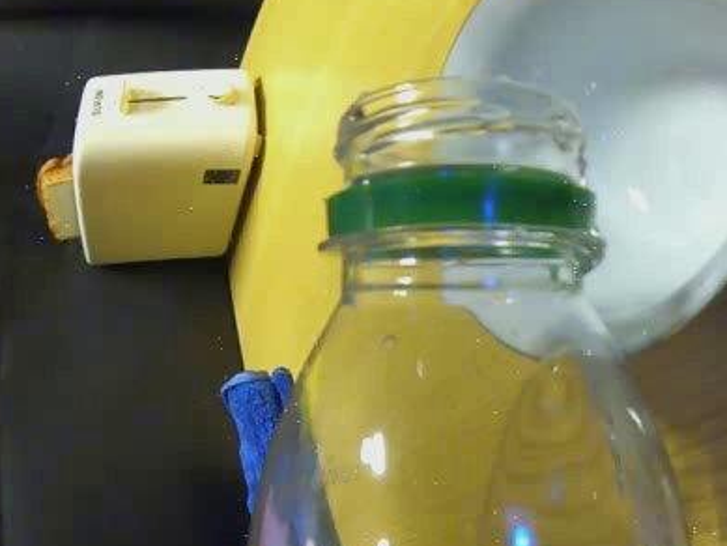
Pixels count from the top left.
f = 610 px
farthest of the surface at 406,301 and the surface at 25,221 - the surface at 25,221
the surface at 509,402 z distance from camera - 7.3 centimeters
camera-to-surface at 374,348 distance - 7.9 centimeters
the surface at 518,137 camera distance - 8.3 centimeters
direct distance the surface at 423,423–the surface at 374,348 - 1.3 centimeters
